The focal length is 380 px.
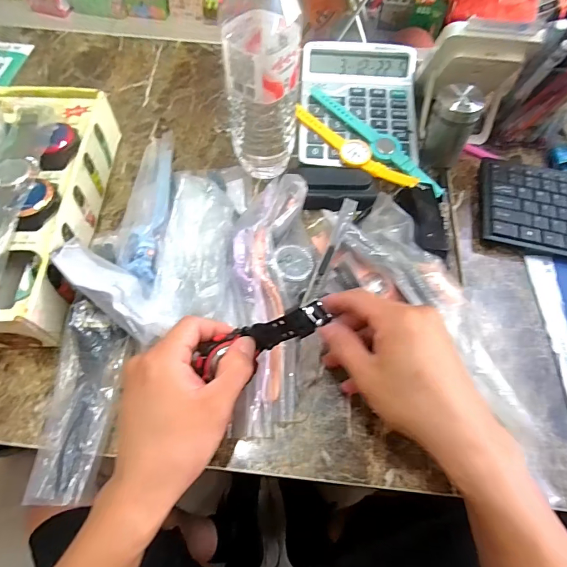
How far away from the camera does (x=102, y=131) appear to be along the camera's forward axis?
0.42 m

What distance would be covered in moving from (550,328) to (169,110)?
1.683 feet

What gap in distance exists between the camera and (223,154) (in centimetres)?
47.4

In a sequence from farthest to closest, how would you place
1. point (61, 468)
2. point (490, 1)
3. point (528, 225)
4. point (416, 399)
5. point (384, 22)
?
point (384, 22) → point (490, 1) → point (528, 225) → point (61, 468) → point (416, 399)

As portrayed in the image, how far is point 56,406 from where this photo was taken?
318 mm

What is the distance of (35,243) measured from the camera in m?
0.34

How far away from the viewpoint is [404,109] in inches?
18.63

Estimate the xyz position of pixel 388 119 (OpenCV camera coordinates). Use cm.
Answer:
(13.0, -20.2, 47.0)

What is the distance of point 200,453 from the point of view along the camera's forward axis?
0.851 feet

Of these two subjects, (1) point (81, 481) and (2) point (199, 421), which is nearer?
(2) point (199, 421)

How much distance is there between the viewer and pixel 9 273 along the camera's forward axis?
0.33 m

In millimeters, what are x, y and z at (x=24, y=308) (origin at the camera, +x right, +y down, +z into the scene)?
(-206, 20, 303)

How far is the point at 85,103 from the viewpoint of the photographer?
423 millimetres

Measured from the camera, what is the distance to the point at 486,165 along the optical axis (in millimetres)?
456

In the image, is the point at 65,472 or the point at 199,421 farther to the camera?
the point at 65,472

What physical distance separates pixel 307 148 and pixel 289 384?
11.03 inches

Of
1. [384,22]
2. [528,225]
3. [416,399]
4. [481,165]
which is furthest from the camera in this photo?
[384,22]

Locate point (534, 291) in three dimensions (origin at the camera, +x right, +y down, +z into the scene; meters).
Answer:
(0.258, 0.008, 0.392)

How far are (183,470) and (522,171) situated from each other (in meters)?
0.47

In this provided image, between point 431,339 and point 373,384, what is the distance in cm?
5.1

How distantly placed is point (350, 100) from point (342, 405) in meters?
0.37

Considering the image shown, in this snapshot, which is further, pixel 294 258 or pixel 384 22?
pixel 384 22

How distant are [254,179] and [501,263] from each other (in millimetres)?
286
